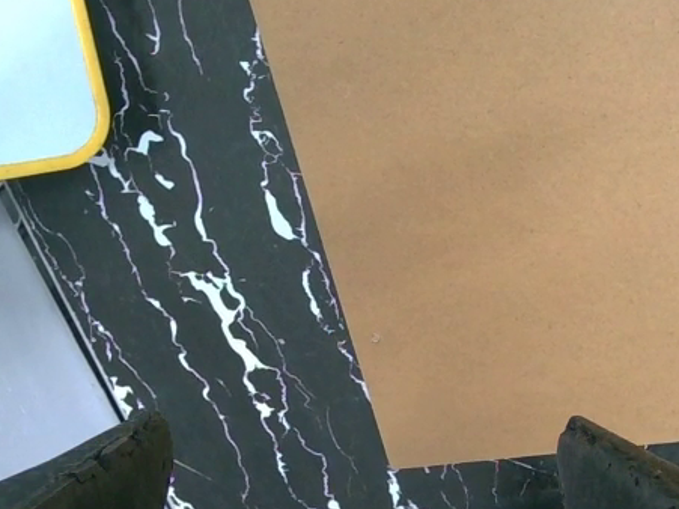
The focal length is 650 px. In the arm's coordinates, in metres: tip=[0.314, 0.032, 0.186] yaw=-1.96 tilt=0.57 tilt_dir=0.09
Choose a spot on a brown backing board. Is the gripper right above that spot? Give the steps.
Brown backing board: pixel (664, 179)
Spot straight below the gripper: (469, 257)
Offset right in the picture ≈ 0.077 m
Offset up in the picture ≈ 0.038 m
Picture right, in the arm's axes = (cos(yaw), sin(yaw)) = (cos(-1.96), sin(-1.96)) = (-0.379, -0.925)
Picture up, in the arm's axes = (-sin(yaw), cos(yaw)) = (0.925, -0.379)
Move = offset right * picture right + offset up * picture up = 0.077 * (-0.379, -0.925) + 0.038 * (0.925, -0.379) = (0.006, -0.086) m
New position = tip + move = (0.314, 0.032) + (0.006, -0.086) = (0.320, -0.054) m
Length of the move = sqrt(0.006^2 + (-0.086)^2) = 0.086 m
Lined up (within 0.02 m)? 0.086 >= 0.02, so no
